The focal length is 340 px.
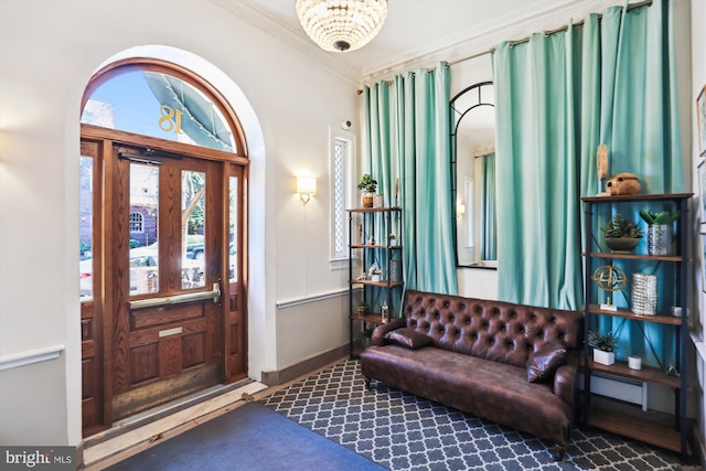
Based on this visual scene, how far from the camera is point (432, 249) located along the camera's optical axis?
3.77 m

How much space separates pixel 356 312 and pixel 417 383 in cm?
154

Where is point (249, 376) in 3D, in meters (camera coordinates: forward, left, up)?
(3.51, 1.06, -1.46)

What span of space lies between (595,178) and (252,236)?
3.11m

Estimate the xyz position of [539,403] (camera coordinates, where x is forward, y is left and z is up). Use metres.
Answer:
(2.27, -1.25, -1.12)

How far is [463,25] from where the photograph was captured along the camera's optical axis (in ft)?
11.2

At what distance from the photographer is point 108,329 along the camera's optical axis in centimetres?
261

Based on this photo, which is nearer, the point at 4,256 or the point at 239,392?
the point at 4,256

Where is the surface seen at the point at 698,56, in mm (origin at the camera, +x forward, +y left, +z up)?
(2260, -2292, 1184)

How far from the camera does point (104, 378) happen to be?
2.58 meters

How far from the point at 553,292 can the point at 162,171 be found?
358 cm

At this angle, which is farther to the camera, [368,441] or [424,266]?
[424,266]

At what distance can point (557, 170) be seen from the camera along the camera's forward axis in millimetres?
2982

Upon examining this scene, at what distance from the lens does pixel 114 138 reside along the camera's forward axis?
2.60m

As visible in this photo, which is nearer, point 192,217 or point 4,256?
point 4,256

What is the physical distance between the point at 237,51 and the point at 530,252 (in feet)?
10.6

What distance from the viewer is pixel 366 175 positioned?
3947mm

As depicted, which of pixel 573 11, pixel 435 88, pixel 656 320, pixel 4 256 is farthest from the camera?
pixel 435 88

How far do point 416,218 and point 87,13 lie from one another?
10.6ft

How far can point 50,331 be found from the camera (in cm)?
210

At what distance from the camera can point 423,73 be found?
378 cm

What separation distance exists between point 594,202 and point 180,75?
363cm

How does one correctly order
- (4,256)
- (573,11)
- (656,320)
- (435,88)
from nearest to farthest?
(4,256) → (656,320) → (573,11) → (435,88)
